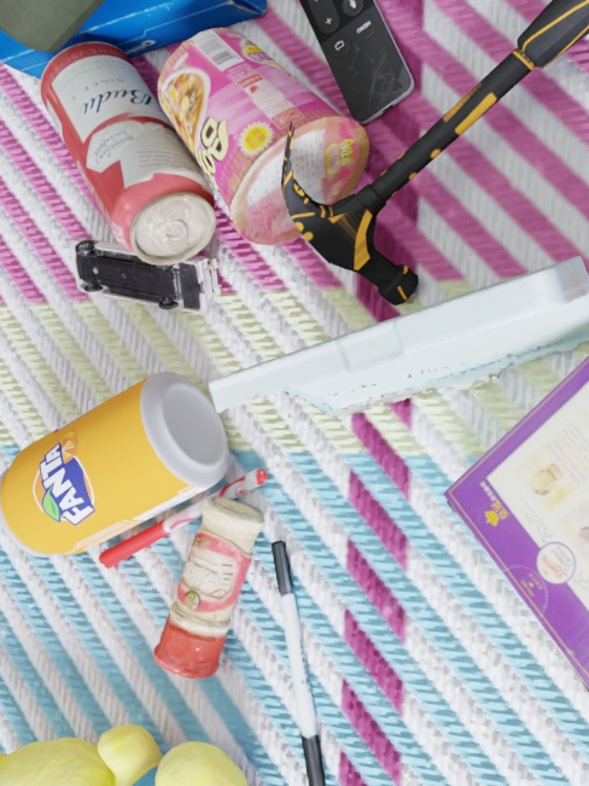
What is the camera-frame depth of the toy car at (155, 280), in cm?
74.0
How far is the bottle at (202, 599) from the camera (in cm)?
69.0
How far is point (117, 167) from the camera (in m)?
0.686
